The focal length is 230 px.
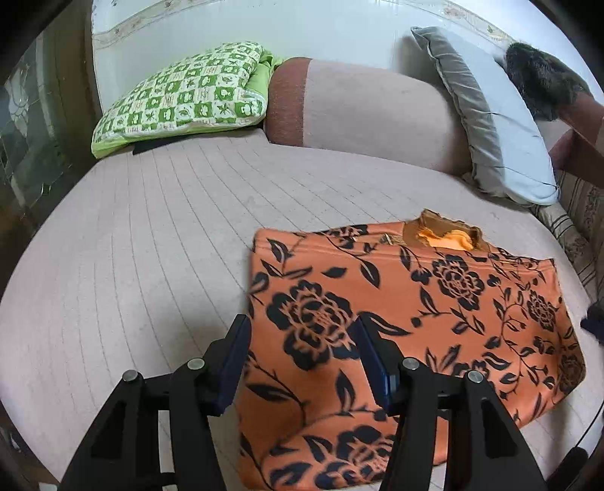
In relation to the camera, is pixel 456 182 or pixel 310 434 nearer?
pixel 310 434

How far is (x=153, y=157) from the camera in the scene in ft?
1.458

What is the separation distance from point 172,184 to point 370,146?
45.8 centimetres

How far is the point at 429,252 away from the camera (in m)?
0.253

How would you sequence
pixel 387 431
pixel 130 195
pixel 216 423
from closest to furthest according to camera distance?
pixel 387 431 → pixel 216 423 → pixel 130 195

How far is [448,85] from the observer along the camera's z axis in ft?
1.312

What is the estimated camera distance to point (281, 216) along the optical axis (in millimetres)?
337

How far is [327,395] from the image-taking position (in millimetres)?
152

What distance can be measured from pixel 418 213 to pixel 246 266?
30.7 centimetres

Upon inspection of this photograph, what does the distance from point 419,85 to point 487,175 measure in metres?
0.307

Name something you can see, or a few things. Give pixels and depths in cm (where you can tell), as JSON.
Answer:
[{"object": "pink bolster", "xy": [362, 113], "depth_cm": 46.6}, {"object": "pink quilted bed", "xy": [150, 246], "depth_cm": 28.3}, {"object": "pale blue pillow", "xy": [502, 120]}, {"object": "green checked pillow", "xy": [181, 98], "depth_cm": 40.0}]

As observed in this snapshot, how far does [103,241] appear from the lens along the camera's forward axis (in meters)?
0.282

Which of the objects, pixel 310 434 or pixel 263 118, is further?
pixel 263 118

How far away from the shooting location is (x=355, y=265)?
235mm

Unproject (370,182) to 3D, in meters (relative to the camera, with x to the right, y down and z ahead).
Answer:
(0.136, -0.151, 0.428)

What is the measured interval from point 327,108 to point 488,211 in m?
0.468

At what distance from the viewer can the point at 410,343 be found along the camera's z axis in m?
0.183

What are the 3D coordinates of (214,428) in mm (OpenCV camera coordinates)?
(-77, 150, 154)
